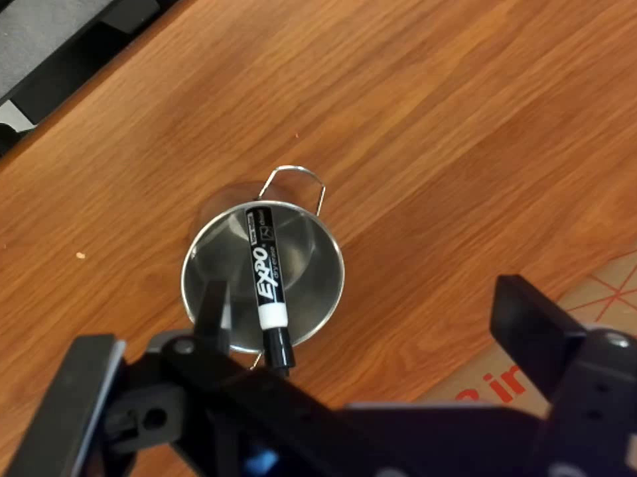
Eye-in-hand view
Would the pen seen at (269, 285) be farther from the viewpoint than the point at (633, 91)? No
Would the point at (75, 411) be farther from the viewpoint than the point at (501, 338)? No
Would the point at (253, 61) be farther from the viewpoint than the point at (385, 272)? No
